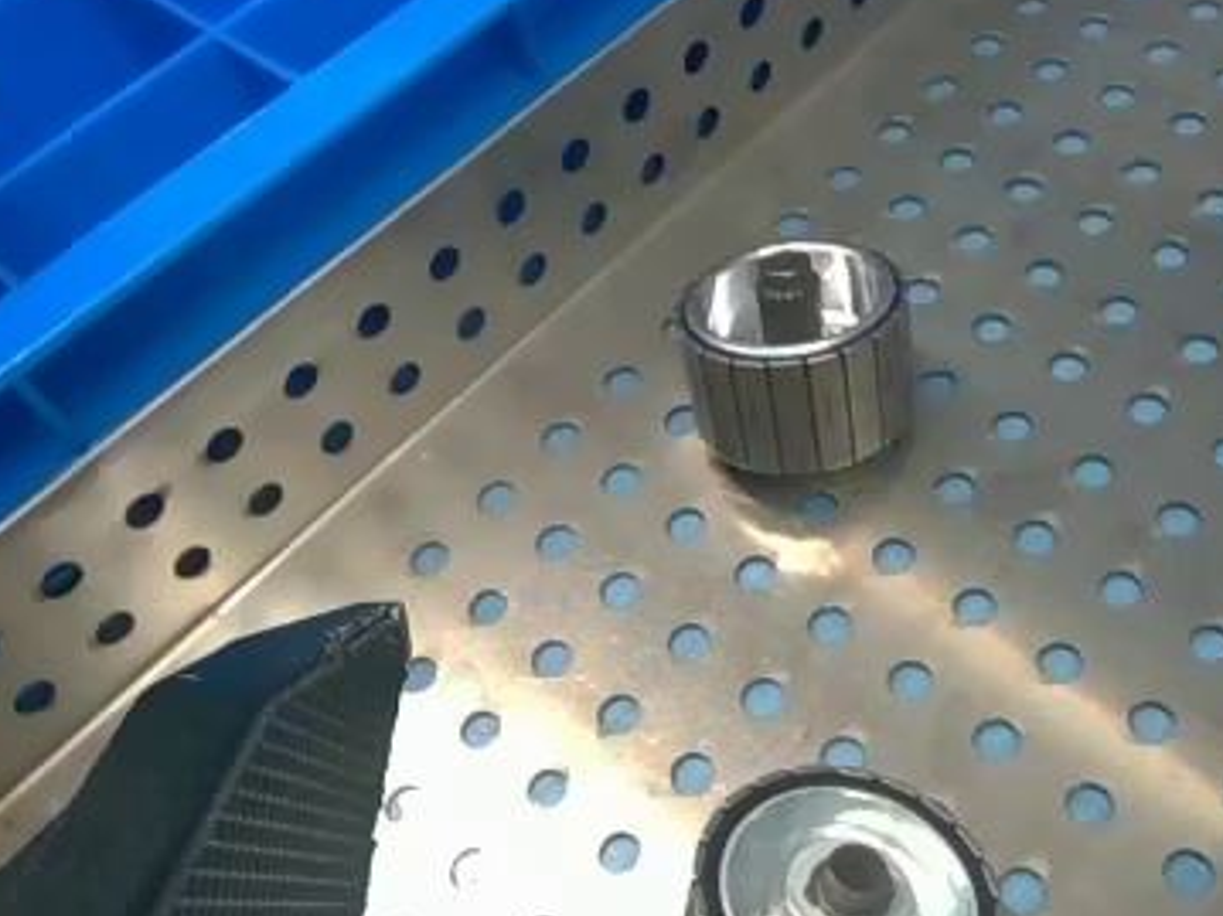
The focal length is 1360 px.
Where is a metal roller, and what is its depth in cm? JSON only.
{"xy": [798, 355], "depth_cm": 21.8}
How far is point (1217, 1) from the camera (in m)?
0.301
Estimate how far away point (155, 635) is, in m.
0.235
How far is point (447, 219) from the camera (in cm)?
23.8
